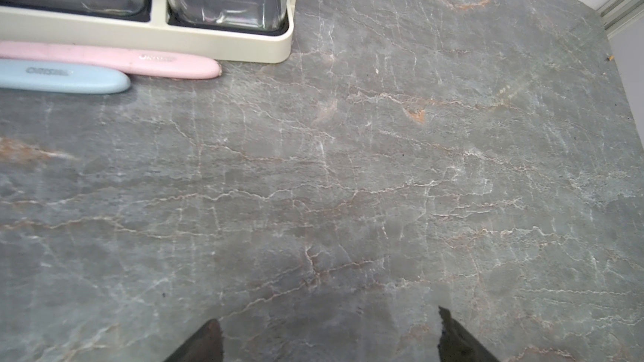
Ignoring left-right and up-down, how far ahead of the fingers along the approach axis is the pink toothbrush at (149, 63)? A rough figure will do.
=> 98 millimetres
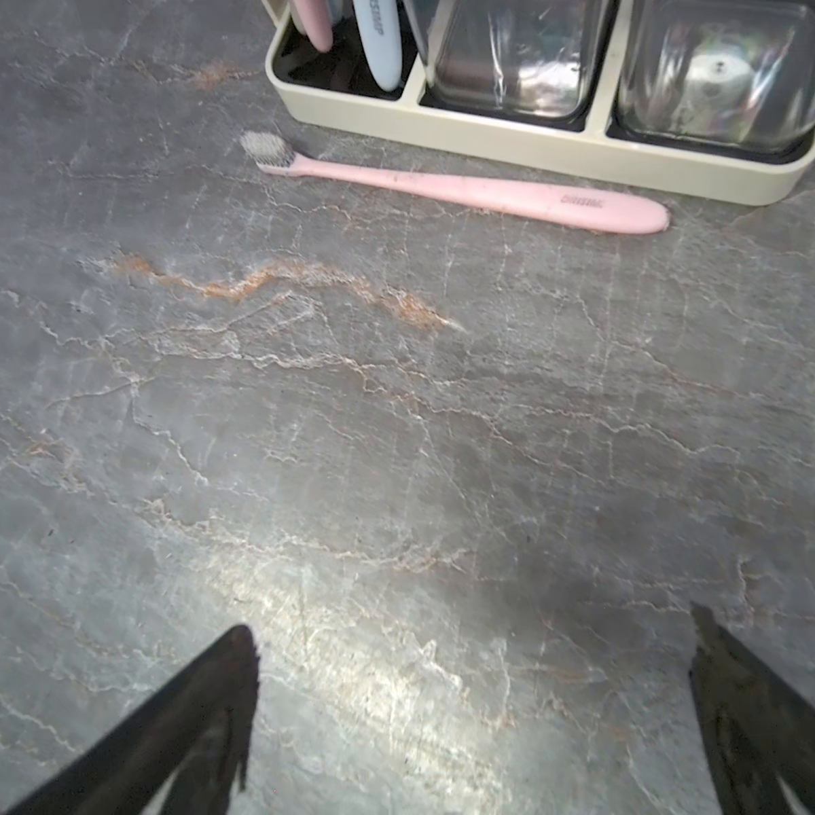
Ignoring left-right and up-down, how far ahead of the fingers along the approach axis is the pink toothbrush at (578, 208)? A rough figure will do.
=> 130 millimetres
